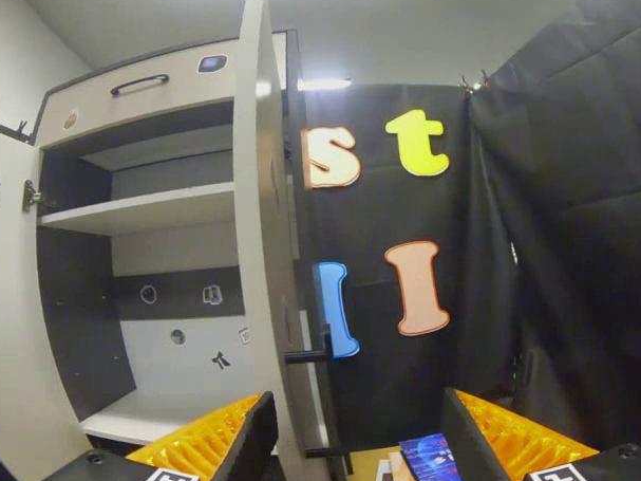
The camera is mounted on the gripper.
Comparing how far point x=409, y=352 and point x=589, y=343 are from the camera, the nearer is point x=589, y=343.
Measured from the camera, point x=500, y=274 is 93.8 centimeters away.
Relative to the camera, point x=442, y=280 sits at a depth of 99.6 centimeters.
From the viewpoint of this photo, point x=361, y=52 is 113.2 centimeters away.
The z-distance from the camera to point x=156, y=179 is 69.6 centimeters.
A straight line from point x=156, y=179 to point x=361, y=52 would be 95.4 centimeters long.
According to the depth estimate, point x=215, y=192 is 44.7 centimeters from the camera.
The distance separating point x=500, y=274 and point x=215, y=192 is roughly 87.4 centimeters.
